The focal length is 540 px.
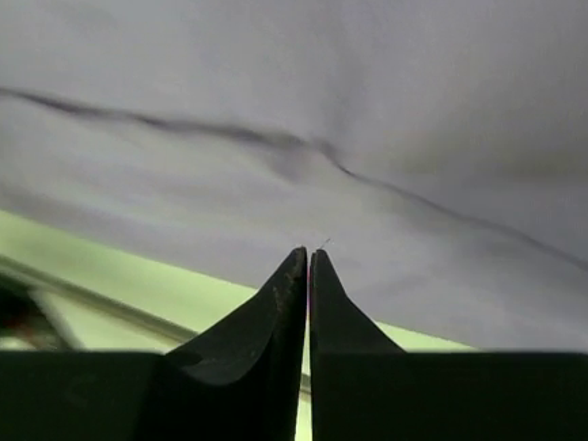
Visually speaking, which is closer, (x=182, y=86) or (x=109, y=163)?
(x=182, y=86)

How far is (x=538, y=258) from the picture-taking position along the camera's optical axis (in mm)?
157

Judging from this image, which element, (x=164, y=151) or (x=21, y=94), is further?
(x=21, y=94)

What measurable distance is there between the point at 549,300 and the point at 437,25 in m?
0.095

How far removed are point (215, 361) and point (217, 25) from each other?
0.397 feet

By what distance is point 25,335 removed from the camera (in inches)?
19.63

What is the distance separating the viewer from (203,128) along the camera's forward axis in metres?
0.200

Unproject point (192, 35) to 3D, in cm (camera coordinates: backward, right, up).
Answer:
(-17.4, -3.3, 6.1)

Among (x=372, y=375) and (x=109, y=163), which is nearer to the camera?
(x=372, y=375)

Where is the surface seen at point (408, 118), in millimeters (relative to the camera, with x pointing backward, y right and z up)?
(-150, 33, 29)

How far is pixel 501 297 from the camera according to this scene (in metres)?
0.175

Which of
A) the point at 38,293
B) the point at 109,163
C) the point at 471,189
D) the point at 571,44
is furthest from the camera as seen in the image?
the point at 38,293

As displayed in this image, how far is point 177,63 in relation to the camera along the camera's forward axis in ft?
0.609

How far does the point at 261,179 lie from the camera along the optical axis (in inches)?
7.91

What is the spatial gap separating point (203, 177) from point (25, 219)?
0.186 meters

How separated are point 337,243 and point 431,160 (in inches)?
2.32

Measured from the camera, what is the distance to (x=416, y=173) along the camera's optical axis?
0.528ft

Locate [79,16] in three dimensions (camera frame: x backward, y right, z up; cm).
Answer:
(-19.7, -7.9, 7.5)

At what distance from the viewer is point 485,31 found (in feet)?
0.403

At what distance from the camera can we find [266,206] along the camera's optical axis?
0.210 m

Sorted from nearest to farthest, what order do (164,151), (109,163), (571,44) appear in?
1. (571,44)
2. (164,151)
3. (109,163)

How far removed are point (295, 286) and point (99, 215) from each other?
0.667 feet

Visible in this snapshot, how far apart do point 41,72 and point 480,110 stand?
0.188m
